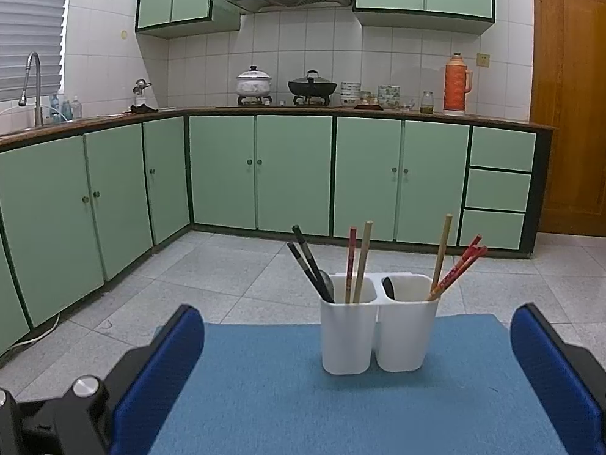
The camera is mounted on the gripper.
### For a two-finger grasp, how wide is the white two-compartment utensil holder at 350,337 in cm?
My estimate is 14.2 cm.

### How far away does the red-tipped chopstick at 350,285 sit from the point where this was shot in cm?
Approximately 41.7 cm.

